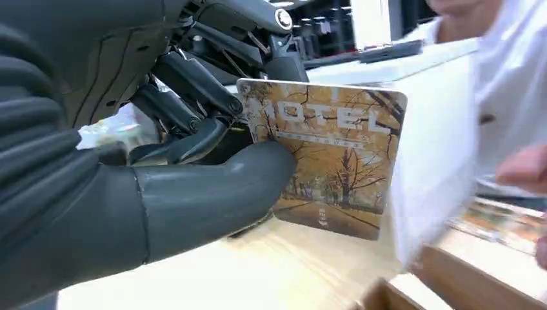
Query: Camera distance of the point at x=424, y=175 (cm)? Answer in JSON.
Result: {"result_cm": 34.8}
Query: please estimate depth for the point at x=470, y=87
Measure in cm. Answer in JSON.
Result: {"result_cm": 39.4}
Query: dist the point at x=301, y=290 to the point at x=500, y=270 (cm)? Answer in JSON.
Result: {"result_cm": 23.4}
Query: So which is further, the point at x=301, y=290 or the point at x=94, y=294? Answer in JSON.
Result: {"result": "point at x=94, y=294"}
Query: What's the range from the camera to the point at x=500, y=270 (cm)? Answer in JSON.
Result: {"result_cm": 32.2}
Query: Looking at this photo, is the point at x=246, y=241 farther from the camera than the point at x=514, y=137? Answer in JSON.
Result: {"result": false}
Query: Measure the straight-line distance from the point at x=470, y=87 to the point at x=94, y=294. Measure in cm. Answer in JSON.
Result: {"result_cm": 65.5}
